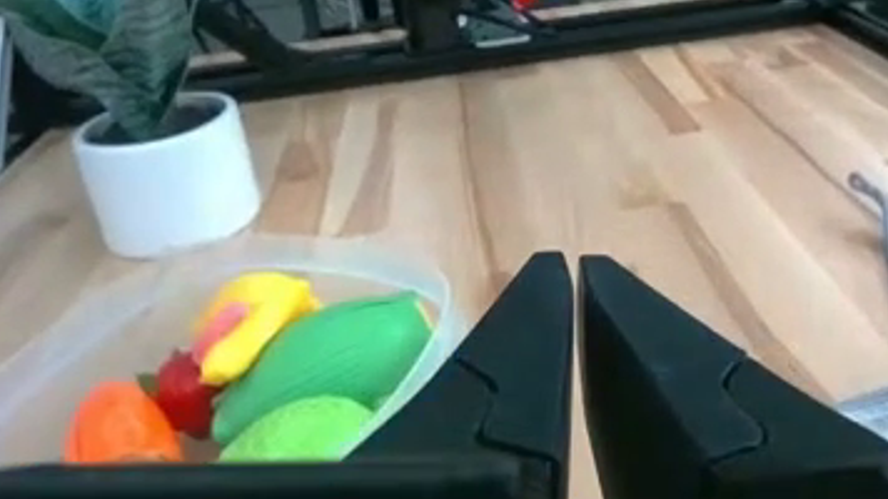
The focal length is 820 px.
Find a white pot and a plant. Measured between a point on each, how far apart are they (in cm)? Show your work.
White pot: pixel (173, 188), depth ≈ 47.5 cm
Plant: pixel (96, 3), depth ≈ 44.8 cm
Offset in the image plane ≈ 10.8 cm
Depth offset = 47.5 - 44.8 = 2.7 cm
Distance = sqrt(offset in the image plane^2 + depth offset^2) = sqrt(10.8^2 + 2.7^2) = 11.1 cm
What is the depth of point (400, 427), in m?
0.063
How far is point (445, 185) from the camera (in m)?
0.536
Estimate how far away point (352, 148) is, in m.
0.612
